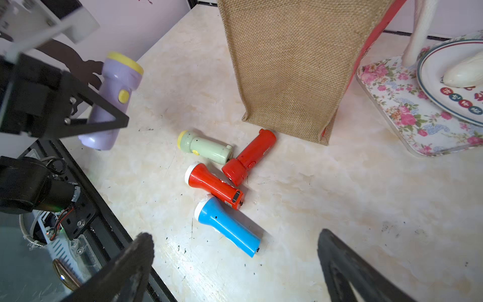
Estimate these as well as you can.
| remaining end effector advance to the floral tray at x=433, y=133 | 0.217 m. |
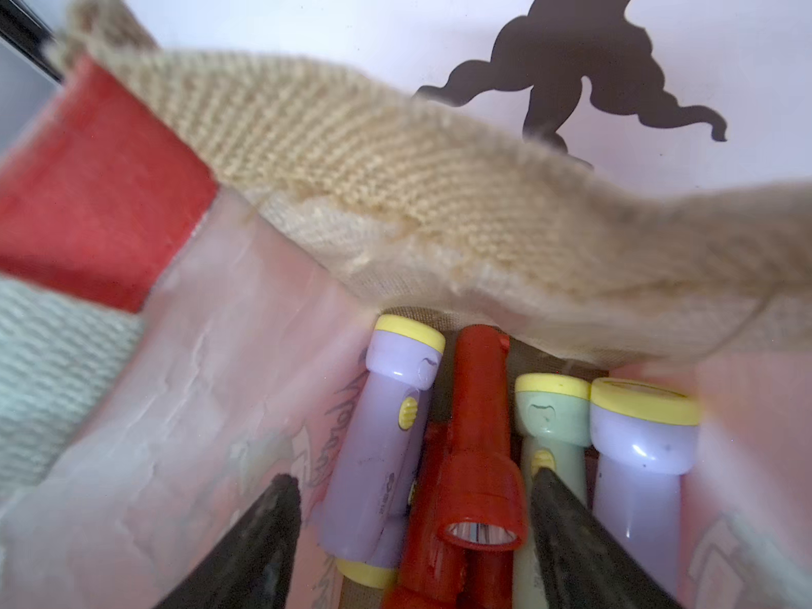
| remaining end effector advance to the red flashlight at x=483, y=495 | 0.038 m. |
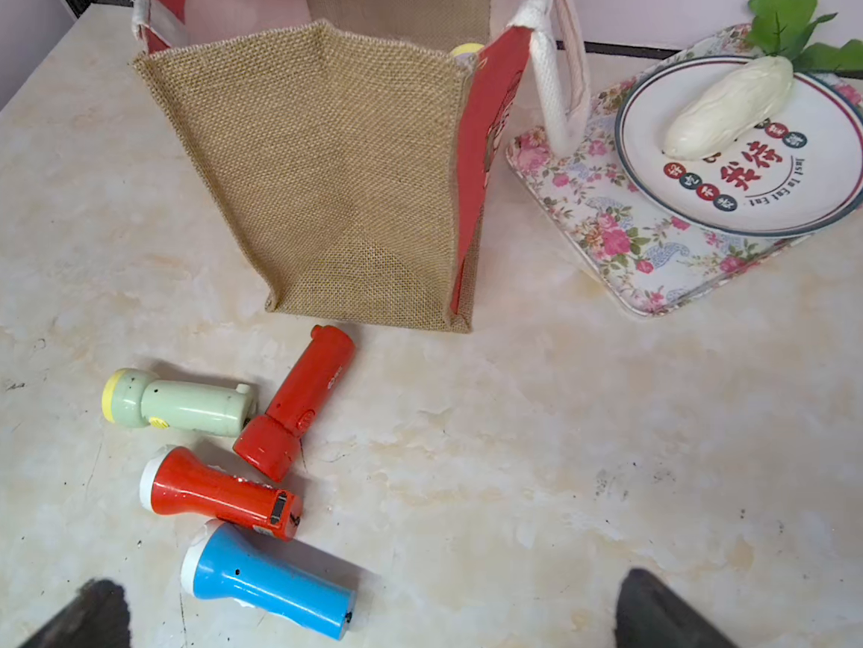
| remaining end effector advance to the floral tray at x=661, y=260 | 0.347 m. |
